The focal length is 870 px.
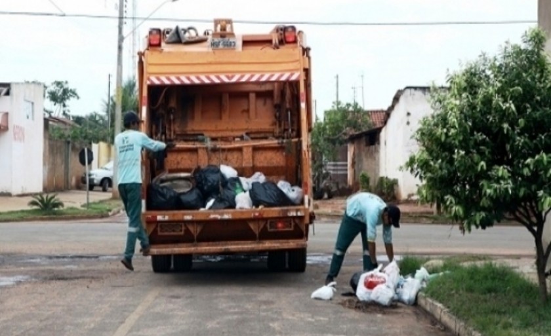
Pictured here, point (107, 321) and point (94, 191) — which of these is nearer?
point (107, 321)

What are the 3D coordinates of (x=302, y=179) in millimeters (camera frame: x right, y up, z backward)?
(358, -155, -11508)

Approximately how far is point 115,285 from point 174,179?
1.69 meters

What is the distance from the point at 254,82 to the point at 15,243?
737 cm

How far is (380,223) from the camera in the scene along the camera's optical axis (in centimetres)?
1070

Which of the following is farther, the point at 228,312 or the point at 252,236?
the point at 252,236

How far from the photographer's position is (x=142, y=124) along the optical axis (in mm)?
11789

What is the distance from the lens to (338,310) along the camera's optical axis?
9602mm

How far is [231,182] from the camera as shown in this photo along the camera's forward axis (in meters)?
11.7

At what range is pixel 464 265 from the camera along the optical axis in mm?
11828

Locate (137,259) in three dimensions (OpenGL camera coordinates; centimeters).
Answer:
(-229, -151, -1450)

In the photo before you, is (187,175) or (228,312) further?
(187,175)

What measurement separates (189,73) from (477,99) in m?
5.27

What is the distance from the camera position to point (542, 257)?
862cm

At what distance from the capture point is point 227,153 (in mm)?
12539

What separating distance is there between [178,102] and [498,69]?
5907 millimetres

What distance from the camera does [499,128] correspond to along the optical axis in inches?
310

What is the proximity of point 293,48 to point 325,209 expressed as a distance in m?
16.2

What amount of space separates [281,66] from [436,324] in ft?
15.5

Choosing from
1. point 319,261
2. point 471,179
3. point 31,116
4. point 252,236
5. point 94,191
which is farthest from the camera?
point 94,191

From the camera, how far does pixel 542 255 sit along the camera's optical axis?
862cm

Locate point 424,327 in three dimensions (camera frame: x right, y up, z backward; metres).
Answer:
(1.52, -1.62, -8.89)

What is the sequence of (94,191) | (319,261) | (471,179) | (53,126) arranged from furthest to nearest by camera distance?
(53,126) > (94,191) > (319,261) > (471,179)
